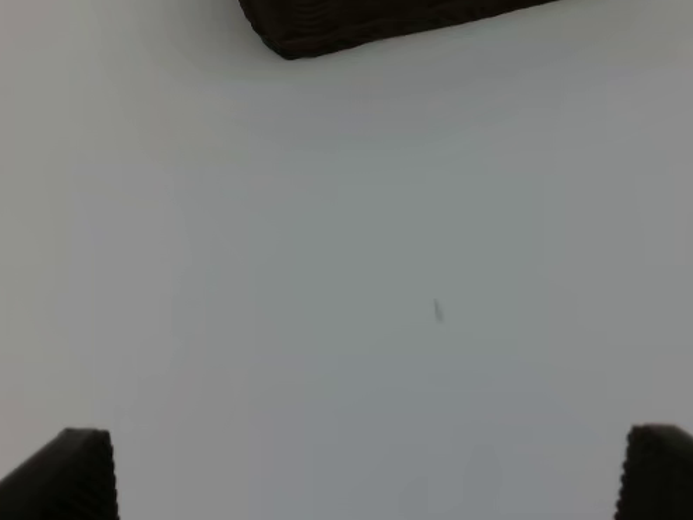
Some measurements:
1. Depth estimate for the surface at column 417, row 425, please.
Around 36.8 centimeters.
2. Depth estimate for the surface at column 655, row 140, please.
Around 44.3 centimeters.
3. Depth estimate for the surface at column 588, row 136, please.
Around 45.0 centimeters.
